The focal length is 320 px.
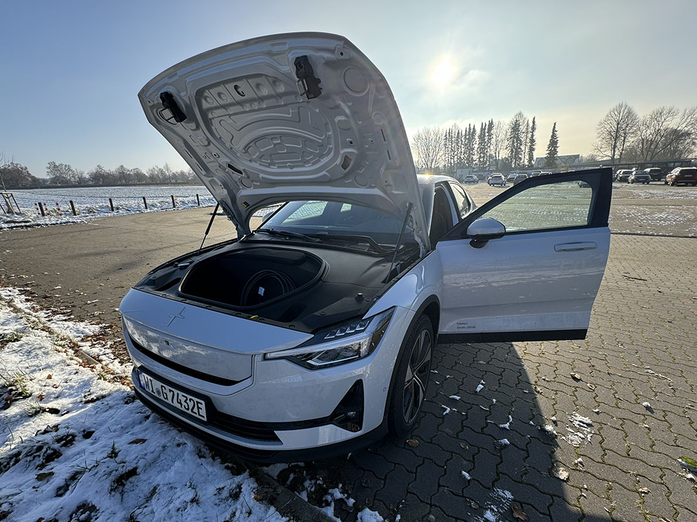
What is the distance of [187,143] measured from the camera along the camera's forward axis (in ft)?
8.85

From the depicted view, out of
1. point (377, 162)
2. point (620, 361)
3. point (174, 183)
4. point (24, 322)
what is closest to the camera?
point (377, 162)

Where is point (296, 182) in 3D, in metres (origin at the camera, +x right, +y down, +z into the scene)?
(-0.45, -0.68, 2.73)

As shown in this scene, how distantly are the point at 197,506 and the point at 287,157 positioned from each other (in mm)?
2310

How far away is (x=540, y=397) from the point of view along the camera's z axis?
8.47 ft

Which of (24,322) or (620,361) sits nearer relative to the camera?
(620,361)

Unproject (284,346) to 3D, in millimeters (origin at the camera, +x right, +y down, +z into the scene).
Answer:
(-300, 401, 1500)

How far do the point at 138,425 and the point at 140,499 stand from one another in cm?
61

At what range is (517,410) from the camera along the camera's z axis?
7.96ft

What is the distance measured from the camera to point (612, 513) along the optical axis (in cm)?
166

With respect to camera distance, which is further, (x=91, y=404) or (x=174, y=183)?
(x=174, y=183)

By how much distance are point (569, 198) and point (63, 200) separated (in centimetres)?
4087

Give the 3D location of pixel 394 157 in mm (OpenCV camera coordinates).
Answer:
(305, -690, 2124)

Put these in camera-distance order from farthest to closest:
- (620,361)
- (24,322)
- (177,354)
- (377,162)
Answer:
(24,322) > (620,361) > (377,162) > (177,354)

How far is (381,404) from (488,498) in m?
0.79

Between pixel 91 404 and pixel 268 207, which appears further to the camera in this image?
pixel 268 207

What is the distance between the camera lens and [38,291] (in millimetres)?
5023

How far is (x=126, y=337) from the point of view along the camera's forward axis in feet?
6.85

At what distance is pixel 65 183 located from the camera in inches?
2729

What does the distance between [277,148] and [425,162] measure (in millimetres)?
71726

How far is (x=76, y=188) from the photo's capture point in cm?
5765

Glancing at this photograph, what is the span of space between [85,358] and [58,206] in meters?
25.9

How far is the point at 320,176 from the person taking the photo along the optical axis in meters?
2.59
